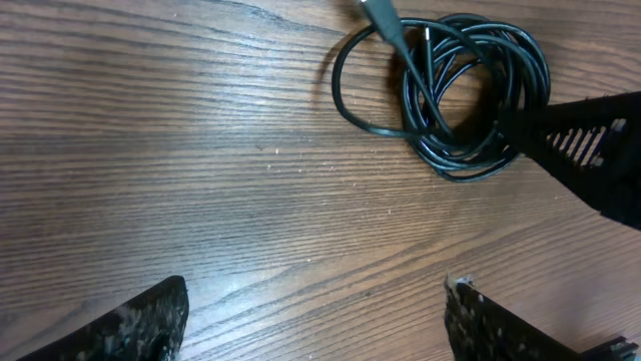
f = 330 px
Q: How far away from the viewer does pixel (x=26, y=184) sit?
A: 15.5 centimeters
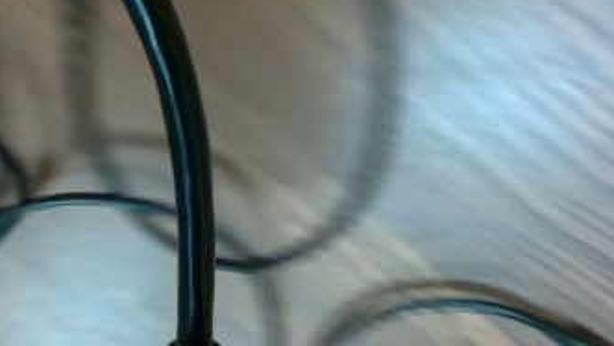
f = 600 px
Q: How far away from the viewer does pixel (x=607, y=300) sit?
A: 24.6 centimeters
